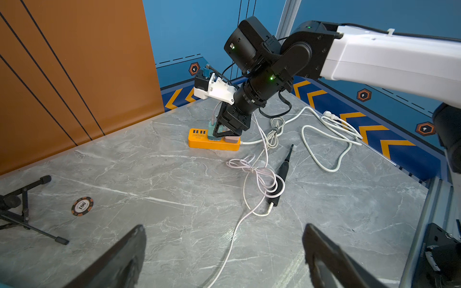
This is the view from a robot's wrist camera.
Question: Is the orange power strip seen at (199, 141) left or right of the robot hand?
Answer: left

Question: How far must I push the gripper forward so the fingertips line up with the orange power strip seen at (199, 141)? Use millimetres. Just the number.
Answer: 364

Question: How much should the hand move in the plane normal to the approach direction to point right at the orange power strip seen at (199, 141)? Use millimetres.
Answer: 77 left and 128 down

